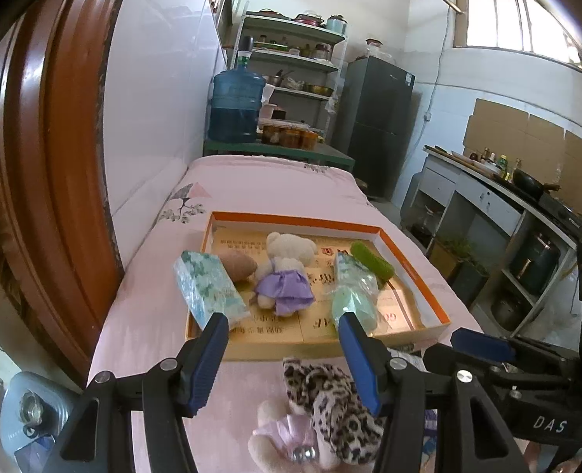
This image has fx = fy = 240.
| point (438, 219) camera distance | 56.0 inches. |
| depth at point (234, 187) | 21.5 inches. |
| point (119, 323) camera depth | 7.4 inches. |
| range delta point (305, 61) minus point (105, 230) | 63.2 inches. |
